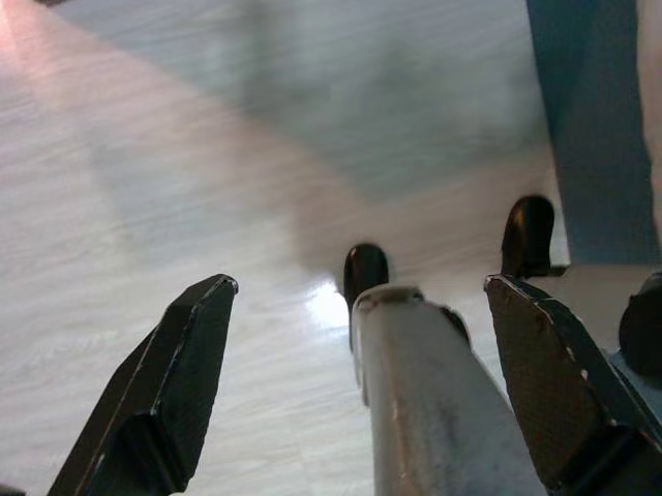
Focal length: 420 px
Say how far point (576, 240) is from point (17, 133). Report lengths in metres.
0.863
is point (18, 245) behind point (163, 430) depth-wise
yes
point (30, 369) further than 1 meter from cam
no
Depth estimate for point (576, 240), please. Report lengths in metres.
0.651
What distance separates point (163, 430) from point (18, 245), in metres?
0.729
